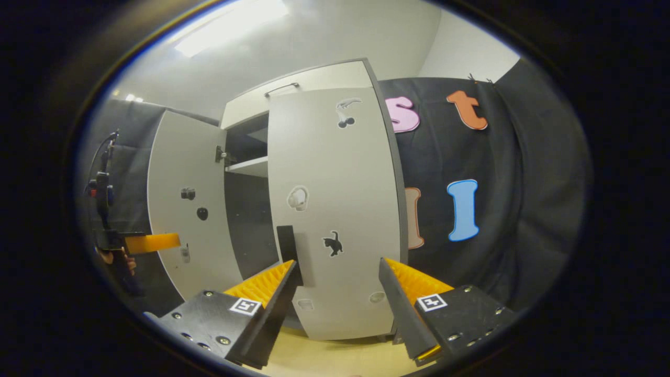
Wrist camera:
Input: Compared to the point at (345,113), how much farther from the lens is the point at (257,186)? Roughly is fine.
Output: About 34 cm
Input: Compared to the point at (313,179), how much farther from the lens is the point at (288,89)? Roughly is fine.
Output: About 9 cm
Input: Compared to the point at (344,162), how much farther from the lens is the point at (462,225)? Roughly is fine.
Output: About 31 cm
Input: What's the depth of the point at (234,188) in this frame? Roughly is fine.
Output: About 52 cm
